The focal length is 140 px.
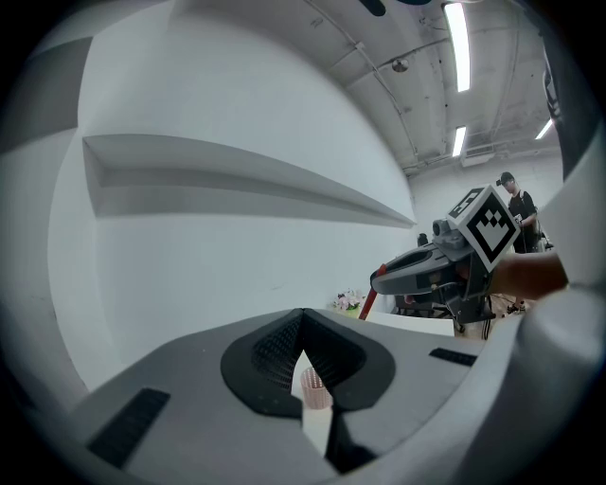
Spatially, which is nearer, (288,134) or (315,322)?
(315,322)

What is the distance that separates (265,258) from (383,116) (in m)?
2.67

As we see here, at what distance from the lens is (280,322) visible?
85 millimetres

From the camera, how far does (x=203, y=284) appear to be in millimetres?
370

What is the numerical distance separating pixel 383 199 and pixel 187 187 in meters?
1.28

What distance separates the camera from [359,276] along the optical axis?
964 millimetres

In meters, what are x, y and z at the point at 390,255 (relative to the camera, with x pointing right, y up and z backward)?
(1.040, -0.179, -1.523)

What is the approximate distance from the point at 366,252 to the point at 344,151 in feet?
2.49

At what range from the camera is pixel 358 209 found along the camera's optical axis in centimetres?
106.5

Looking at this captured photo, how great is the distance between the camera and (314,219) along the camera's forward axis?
2.356ft

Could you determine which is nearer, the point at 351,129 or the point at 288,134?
the point at 288,134

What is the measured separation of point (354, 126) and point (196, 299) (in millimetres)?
1505

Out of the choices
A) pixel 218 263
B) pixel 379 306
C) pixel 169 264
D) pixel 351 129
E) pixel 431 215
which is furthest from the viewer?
pixel 431 215

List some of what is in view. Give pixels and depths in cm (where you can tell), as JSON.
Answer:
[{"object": "pen", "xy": [369, 301], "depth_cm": 18.5}, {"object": "holder", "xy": [314, 386]}]

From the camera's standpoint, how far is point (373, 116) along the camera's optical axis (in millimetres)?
1664

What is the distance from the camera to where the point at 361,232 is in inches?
41.28

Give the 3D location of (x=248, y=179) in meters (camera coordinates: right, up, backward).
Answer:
(-0.202, 0.229, -0.498)

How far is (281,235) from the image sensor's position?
0.58m
